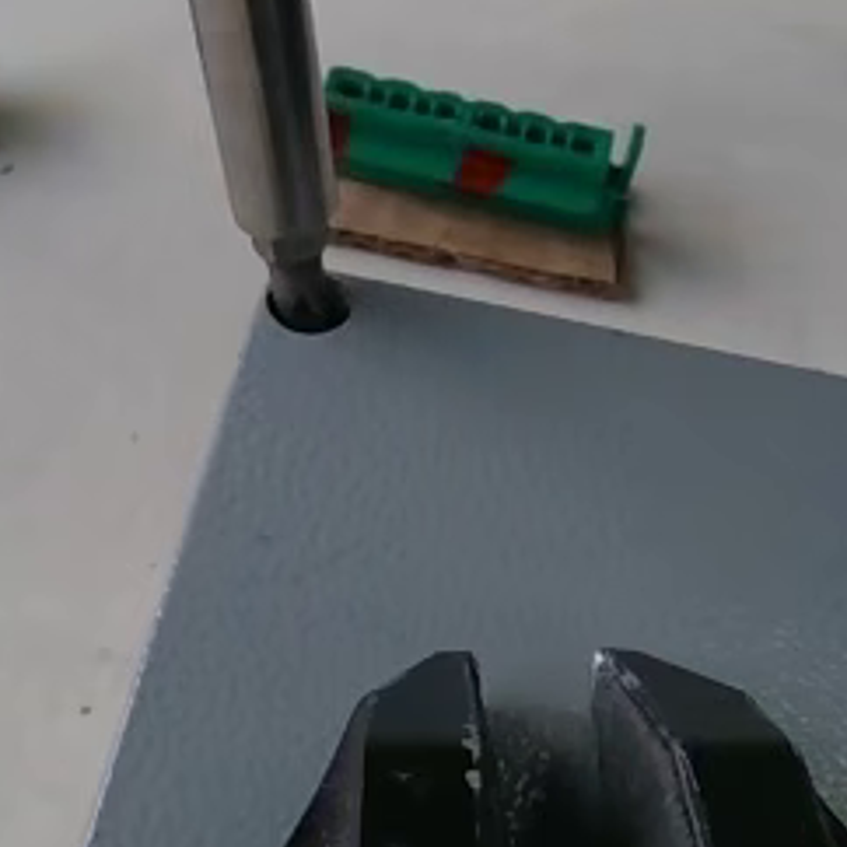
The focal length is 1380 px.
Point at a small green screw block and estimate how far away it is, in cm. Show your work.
Location: (533, 169)
Opposite edges: (466, 202), (486, 103)
Size in pixels = sqrt((486 - 466)^2 + (202 - 103)^2) = 101 px
Real size: about 1.5 cm
Depth = focal length * real size / size in pixels = 1380 * 1.5 / 101 = 20.5 cm
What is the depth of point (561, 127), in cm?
20.3
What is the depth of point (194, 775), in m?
0.098
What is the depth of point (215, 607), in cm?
10.5
